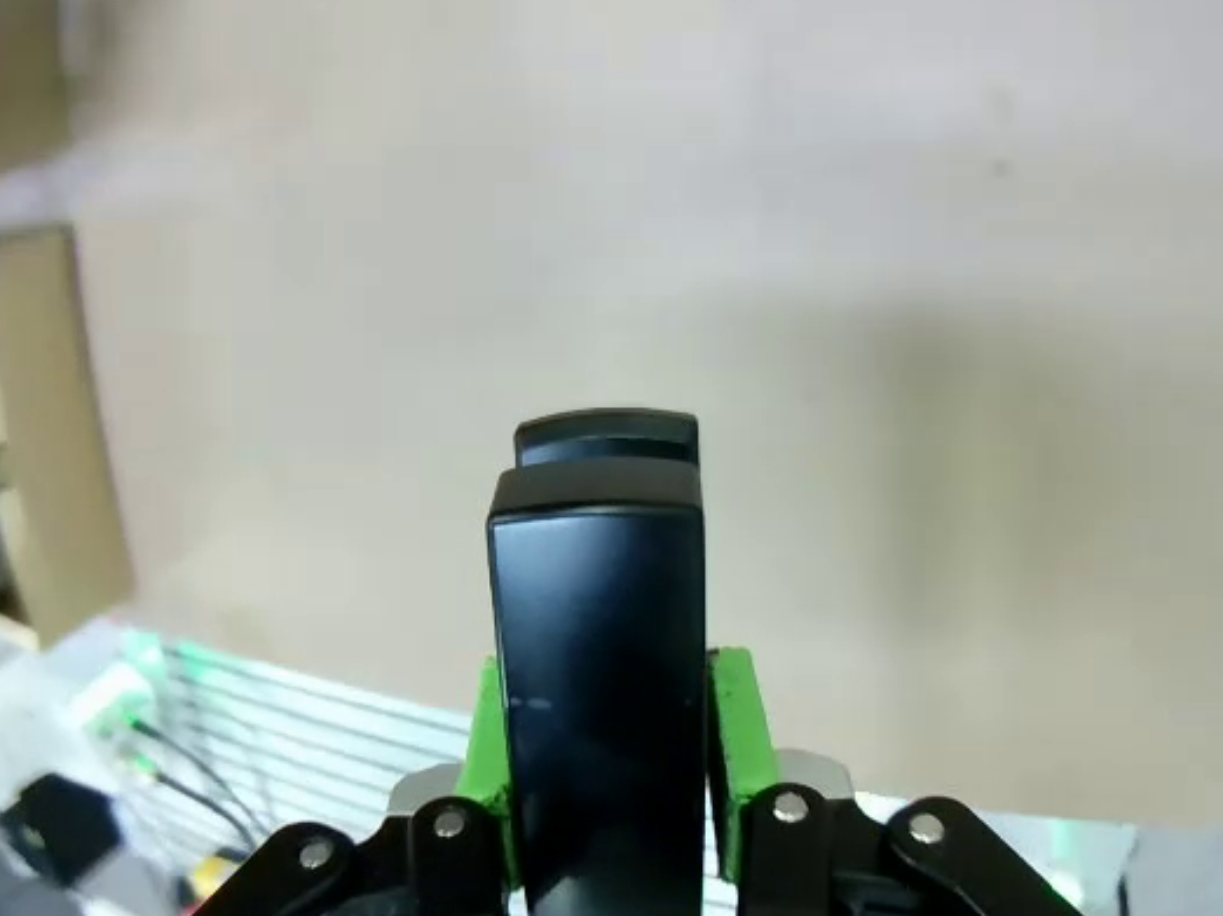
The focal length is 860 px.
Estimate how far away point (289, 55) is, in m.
0.327
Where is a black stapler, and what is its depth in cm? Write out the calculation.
Position in the image: (598, 600)
Endpoints: (504, 718), (703, 706)
Size in pixels = √((703 - 504)² + (718 - 706)²) = 199 px
Physical size ≈ 2.7 cm
Depth = focal length · physical size / size in pixels = 860 · 2.7 / 199 = 11.7 cm
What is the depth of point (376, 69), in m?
0.315
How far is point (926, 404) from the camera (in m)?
0.284
